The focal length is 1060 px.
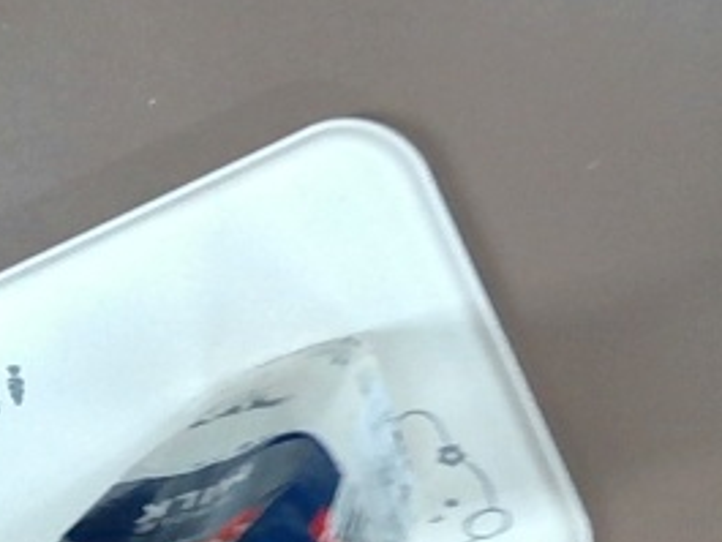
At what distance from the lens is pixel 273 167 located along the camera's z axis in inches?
15.84

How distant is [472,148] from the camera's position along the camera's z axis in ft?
1.314

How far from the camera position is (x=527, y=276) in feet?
1.341

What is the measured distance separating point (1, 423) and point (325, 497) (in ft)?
0.628

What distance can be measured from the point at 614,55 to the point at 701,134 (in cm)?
4.5

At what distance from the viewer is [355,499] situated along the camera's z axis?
0.322 meters

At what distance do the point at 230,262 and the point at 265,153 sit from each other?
0.044 metres

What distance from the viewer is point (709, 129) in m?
0.391

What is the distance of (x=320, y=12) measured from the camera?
39.6cm

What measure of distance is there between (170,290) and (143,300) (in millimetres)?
12

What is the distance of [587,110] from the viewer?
39.4 cm

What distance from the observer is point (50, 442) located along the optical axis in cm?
42.9

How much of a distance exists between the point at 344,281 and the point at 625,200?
0.112 meters

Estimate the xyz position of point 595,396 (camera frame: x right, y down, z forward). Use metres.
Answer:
(0.093, 0.050, 0.416)

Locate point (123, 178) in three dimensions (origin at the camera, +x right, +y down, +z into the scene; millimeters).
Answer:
(-92, -36, 415)

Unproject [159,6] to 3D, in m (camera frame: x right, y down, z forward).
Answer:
(-0.076, -0.100, 0.401)

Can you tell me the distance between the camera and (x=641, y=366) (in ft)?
1.350
